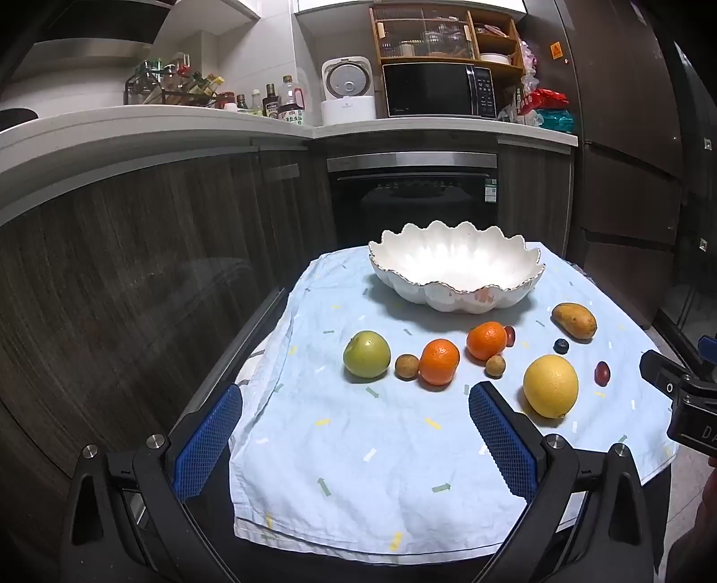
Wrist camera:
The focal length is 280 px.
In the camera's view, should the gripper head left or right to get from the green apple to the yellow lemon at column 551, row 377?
right
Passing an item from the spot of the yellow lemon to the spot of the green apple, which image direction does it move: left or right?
left
